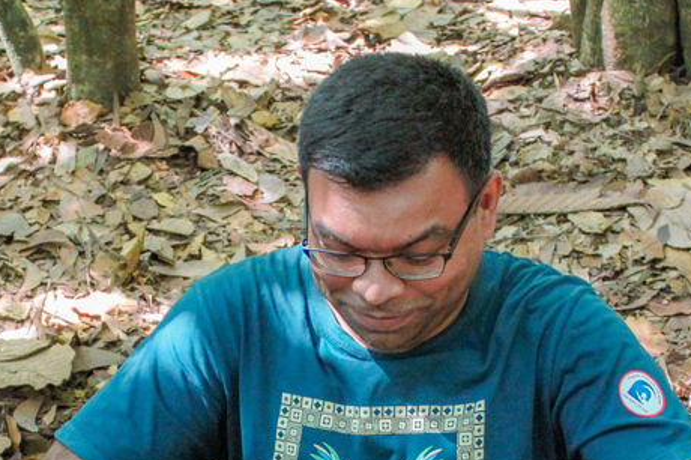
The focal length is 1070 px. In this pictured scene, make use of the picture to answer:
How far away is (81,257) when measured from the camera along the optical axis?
4.26 metres

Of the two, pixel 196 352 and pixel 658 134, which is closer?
pixel 196 352

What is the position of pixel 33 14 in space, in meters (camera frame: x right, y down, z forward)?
(-1.75, -1.21, 5.99)

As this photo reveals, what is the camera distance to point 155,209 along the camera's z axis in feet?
14.9

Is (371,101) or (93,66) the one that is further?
(93,66)

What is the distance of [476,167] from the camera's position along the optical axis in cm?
248

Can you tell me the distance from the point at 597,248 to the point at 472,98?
6.14 ft

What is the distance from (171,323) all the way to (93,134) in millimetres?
2357

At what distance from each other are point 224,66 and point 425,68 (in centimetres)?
307

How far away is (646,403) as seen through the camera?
8.08ft

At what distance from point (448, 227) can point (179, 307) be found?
749 millimetres

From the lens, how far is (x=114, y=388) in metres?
2.63

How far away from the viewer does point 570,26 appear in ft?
17.7

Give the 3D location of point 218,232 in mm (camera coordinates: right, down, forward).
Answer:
(-530, 9, 4464)

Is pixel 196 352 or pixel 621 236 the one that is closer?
pixel 196 352

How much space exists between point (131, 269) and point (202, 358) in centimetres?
164

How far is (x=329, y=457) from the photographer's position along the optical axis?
2.59 meters

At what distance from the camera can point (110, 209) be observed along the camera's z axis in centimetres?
450

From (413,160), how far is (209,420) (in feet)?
2.86

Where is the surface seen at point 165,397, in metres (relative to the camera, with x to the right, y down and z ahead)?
(-0.44, 0.41, 2.63)

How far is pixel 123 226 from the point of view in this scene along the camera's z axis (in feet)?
14.5
